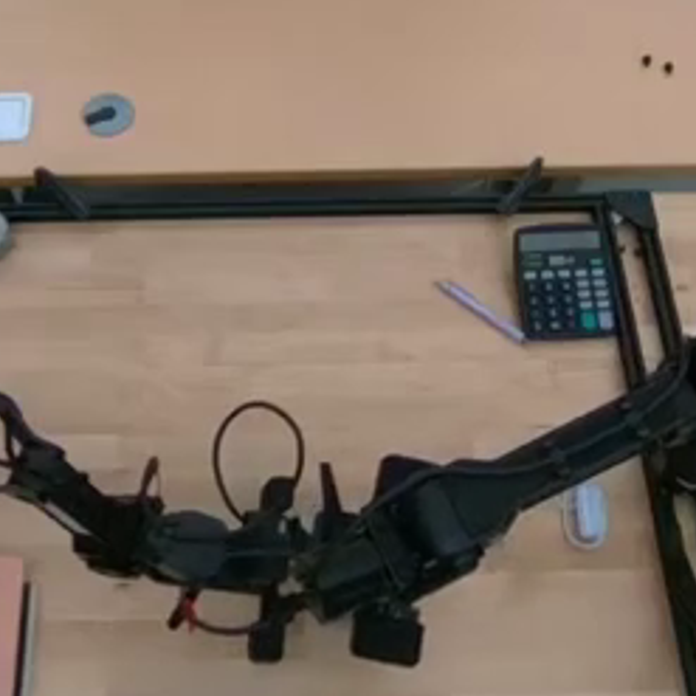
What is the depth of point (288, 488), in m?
0.944
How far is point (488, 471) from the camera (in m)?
0.656
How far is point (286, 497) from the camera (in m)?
0.940
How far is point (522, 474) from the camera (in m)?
0.652
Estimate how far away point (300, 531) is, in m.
0.934
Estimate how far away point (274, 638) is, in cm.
88.2
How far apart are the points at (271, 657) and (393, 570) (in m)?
0.251
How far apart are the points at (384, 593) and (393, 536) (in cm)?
5.0
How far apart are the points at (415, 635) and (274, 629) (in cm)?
15.9
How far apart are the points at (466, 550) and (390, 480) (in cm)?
19.5
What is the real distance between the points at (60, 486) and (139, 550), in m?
0.146
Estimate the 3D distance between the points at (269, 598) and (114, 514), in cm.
18.6
